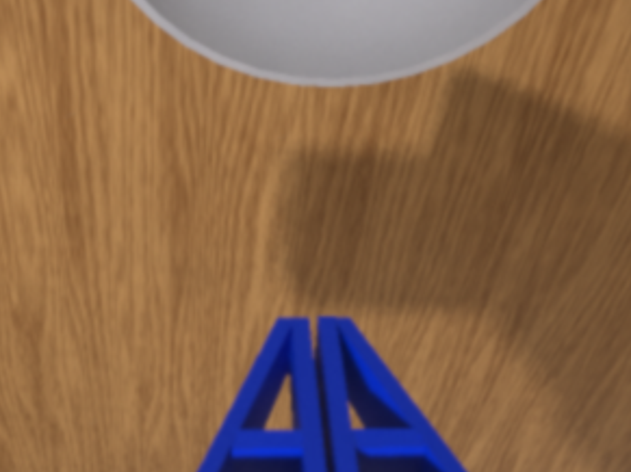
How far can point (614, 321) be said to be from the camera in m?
0.40

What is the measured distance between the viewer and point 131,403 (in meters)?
0.44

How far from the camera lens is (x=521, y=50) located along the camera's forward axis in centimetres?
29.0

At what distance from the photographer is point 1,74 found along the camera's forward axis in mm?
289

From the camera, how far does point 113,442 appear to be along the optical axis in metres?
0.47

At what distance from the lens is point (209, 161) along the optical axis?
322mm

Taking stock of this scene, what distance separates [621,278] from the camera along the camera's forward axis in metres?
0.38

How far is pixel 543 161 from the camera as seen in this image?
12.91 inches

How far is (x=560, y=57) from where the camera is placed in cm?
29.3

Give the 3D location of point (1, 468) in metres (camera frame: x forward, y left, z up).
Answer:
(0.491, 0.178, -0.132)
